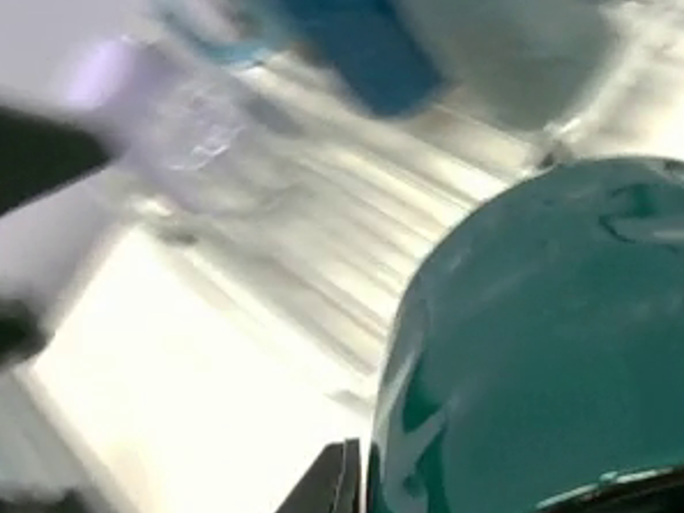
The spot at column 298, row 67 and the spot at column 213, row 196: which is further from the camera?
=> The spot at column 298, row 67
The spot at column 434, row 412 and the spot at column 392, row 291: which is further from the camera?
=> The spot at column 392, row 291
The spot at column 468, row 134 and the spot at column 143, row 217: which is further from the camera?
=> The spot at column 143, row 217
